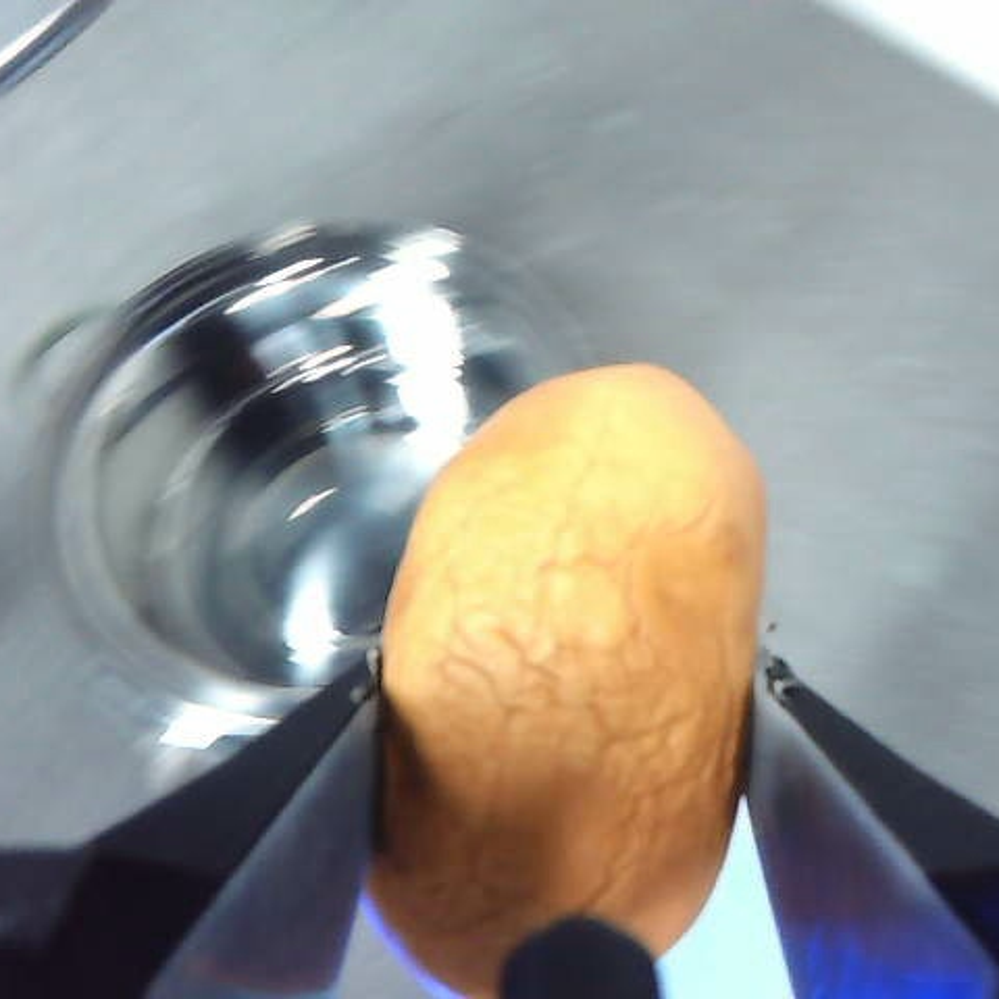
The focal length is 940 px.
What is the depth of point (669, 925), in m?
0.106
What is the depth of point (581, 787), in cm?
10.2
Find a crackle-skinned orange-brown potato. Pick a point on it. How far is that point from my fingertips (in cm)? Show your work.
Where the fingertips would meet: at (565, 677), depth ≈ 13.4 cm
Crackle-skinned orange-brown potato: at (571, 633), depth ≈ 10.4 cm
Forward = object depth - fingertip depth = 10.4 - 13.4 = -3.0 cm
Right of the fingertips ≈ 0.1 cm
Down from the fingertips ≈ -1.1 cm
Straight-line distance = sqrt(forward^2 + right^2 + down^2) = sqrt((-3.0)^2 + 0.1^2 + (-1.1)^2) = 3.2 cm
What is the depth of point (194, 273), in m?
0.421
